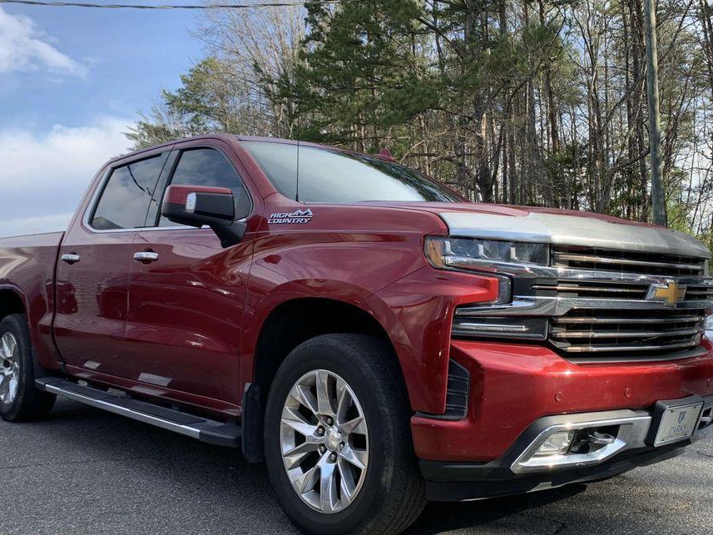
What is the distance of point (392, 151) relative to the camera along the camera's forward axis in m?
23.3

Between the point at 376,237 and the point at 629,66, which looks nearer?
the point at 376,237

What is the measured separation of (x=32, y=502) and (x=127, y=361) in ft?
3.23

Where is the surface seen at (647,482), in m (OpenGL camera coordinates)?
(1.62, -1.19, -3.96)

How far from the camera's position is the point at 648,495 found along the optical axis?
12.2 feet

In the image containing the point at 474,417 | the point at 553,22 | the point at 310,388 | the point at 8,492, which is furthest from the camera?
the point at 553,22

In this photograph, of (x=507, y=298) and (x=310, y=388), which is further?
(x=310, y=388)

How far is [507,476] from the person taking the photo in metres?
2.63

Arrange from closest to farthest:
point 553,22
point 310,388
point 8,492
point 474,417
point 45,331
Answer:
point 474,417, point 310,388, point 8,492, point 45,331, point 553,22

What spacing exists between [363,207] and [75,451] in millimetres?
2878

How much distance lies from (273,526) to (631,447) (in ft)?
5.33

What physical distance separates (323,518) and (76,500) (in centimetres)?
147

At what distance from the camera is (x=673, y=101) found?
20.6 meters

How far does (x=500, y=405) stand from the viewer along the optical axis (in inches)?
101

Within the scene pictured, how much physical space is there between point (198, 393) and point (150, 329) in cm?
55

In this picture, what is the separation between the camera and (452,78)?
2069cm

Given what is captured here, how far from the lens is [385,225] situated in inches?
116

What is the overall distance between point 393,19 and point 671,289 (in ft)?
65.4

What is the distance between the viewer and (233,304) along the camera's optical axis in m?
3.53

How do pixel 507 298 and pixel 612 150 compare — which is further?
pixel 612 150

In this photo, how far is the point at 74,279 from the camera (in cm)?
494

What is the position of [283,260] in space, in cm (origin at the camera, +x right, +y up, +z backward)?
(-34, 3, -332)

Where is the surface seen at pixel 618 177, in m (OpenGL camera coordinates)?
(7.79, 2.67, -21.36)
